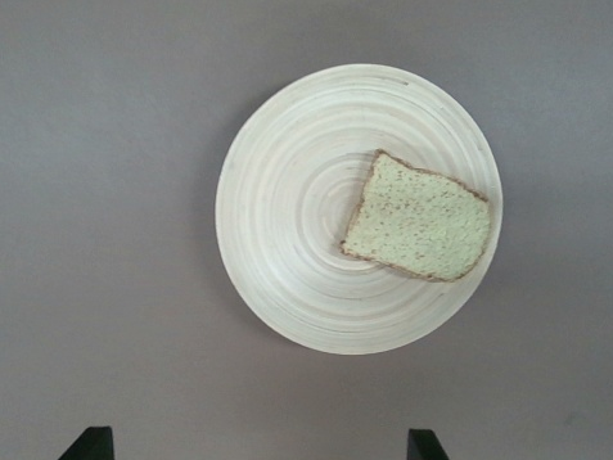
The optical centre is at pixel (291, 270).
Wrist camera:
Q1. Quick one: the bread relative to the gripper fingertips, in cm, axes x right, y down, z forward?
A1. 14.3, -11.4, 36.5

